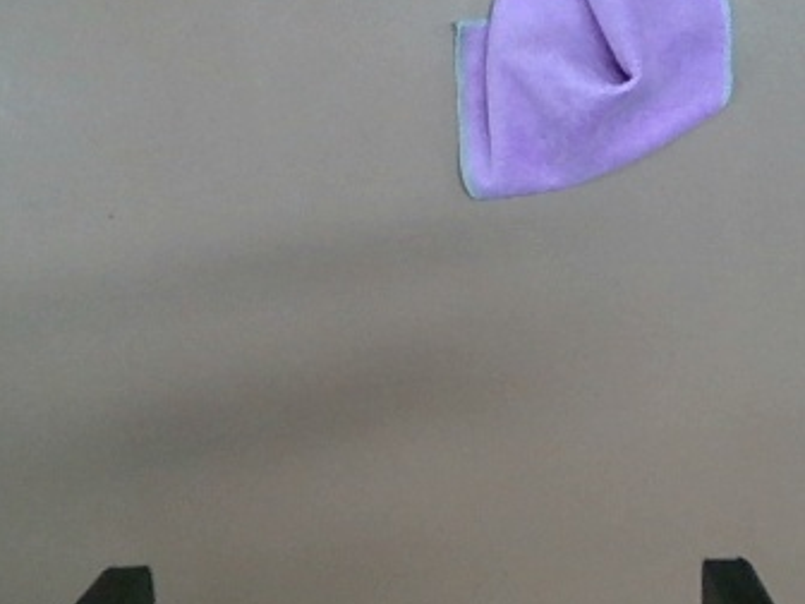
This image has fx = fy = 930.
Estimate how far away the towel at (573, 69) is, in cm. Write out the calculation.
Real size ≈ 17.6 cm
Edge pixels: (459, 93), (729, 37)
Size in pixels = √((729 - 459)² + (93 - 37)²) = 276 px
Depth = focal length · real size / size in pixels = 930 · 17.6 / 276 = 59.3 cm
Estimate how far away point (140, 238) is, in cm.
62.0
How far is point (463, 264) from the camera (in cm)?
62.2
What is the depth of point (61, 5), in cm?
59.4
